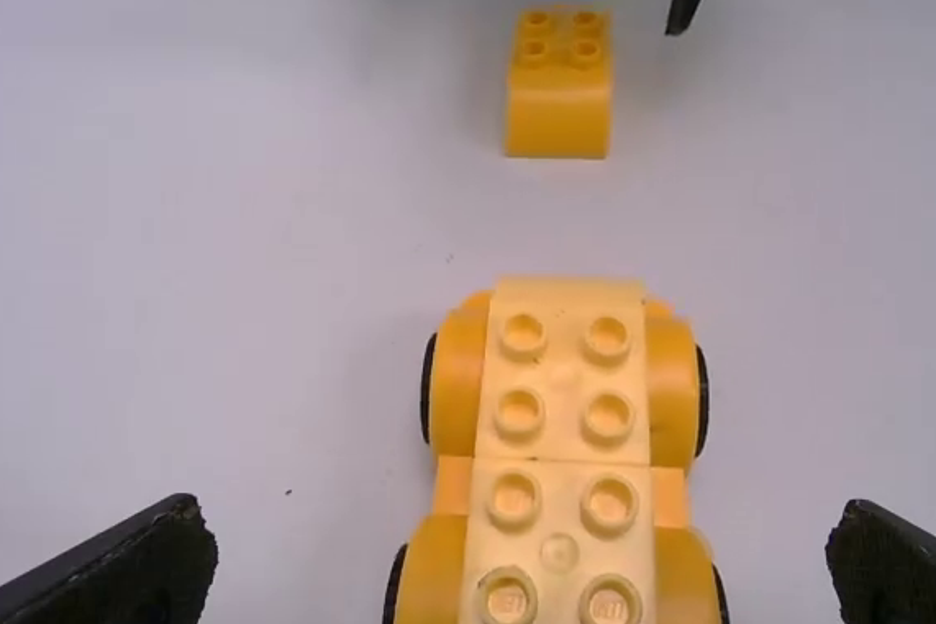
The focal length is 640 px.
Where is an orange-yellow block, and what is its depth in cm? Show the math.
Position in the image: (558, 108)
Opposite edges: (509, 81), (612, 85)
Size in the image = sqrt((612 - 509)^2 + (85 - 81)^2) = 103 px
True size: about 3.1 cm
Distance from the camera = focal length * true size / size in the image = 640 * 3.1 / 103 = 19.3 cm
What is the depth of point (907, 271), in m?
0.180
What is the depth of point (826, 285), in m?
0.178
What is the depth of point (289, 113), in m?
0.222
